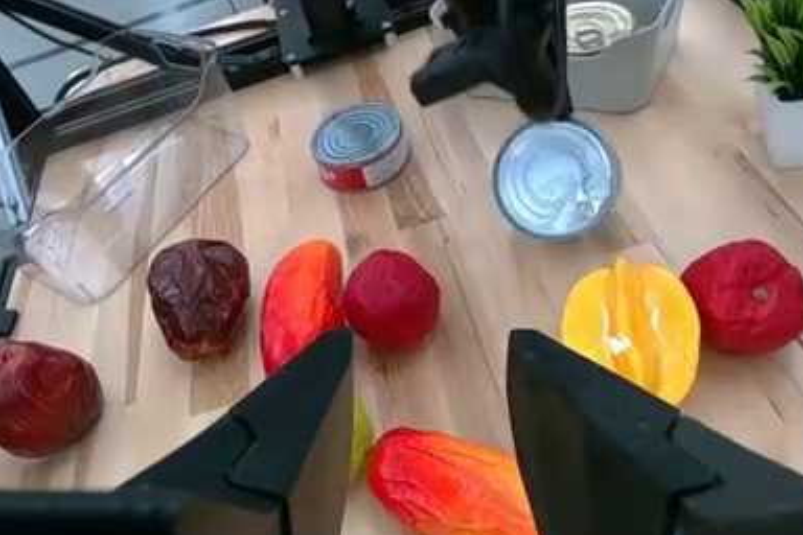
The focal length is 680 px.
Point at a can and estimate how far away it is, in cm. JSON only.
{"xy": [358, 143], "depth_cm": 58.1}
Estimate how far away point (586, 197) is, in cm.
45.4
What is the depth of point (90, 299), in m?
0.583
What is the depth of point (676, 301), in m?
0.383
